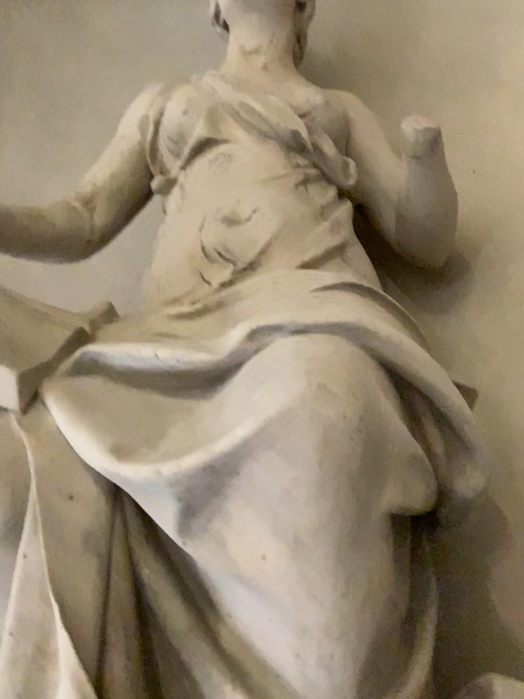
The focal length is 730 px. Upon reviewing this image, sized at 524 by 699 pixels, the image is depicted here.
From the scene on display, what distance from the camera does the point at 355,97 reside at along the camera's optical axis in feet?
9.41

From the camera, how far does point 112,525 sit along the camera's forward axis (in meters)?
1.29

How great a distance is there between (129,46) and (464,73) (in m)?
1.47

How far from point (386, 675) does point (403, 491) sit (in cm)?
30

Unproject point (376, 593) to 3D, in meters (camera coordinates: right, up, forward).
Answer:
(0.18, -0.39, 1.19)

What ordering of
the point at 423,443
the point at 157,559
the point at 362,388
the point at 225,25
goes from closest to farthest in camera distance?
the point at 362,388, the point at 157,559, the point at 423,443, the point at 225,25

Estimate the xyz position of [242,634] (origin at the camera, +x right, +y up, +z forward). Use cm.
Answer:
(-3, -47, 121)

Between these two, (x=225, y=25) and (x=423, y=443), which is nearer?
(x=423, y=443)

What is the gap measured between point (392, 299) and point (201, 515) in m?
1.16

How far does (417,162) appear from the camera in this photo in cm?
203

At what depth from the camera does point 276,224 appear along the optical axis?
1909 mm

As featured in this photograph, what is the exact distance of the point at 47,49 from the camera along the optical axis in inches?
123

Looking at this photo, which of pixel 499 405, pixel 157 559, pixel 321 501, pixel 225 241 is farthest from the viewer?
pixel 499 405

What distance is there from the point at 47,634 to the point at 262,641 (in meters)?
0.34

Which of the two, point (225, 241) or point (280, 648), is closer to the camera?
point (280, 648)

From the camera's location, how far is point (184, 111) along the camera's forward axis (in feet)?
7.12

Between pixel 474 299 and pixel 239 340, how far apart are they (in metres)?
1.33

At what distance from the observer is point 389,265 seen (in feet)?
8.11

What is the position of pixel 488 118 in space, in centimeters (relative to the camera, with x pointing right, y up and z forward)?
(80, 81, 254)

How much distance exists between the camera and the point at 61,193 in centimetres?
290

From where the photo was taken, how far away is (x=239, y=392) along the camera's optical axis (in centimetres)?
119

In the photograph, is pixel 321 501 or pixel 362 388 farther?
pixel 362 388

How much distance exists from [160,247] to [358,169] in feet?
2.23
